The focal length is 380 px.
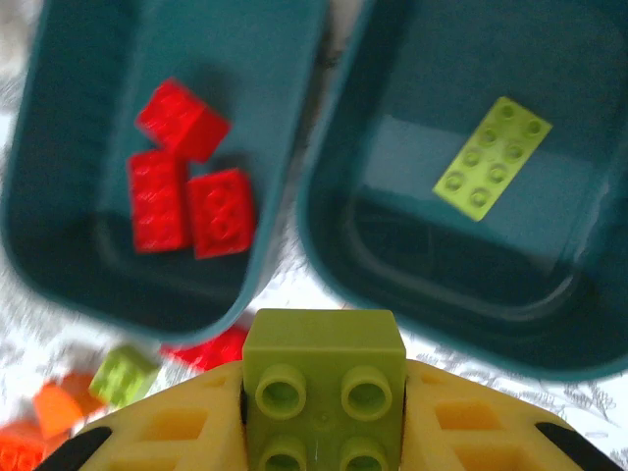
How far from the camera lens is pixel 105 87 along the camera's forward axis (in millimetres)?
257

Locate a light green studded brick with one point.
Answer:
(325, 358)

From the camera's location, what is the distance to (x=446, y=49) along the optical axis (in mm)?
226

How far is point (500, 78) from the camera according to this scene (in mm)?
219

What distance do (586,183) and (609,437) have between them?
0.139 metres

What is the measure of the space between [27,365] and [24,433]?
48 mm

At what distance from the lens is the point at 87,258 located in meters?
0.257

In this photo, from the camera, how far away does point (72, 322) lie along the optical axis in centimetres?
28.3

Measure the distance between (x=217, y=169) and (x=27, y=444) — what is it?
23.3cm

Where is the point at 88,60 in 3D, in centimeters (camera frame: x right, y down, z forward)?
(-14.6, -11.2, 24.2)

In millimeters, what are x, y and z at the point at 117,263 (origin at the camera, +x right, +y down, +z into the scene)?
(-140, 20, 266)

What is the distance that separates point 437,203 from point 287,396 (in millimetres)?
175

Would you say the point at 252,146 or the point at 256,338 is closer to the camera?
the point at 256,338

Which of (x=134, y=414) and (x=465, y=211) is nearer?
(x=134, y=414)

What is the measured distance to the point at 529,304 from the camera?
0.213 meters

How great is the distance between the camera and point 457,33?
225mm

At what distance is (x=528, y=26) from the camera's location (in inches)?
8.53

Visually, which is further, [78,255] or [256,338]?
[78,255]
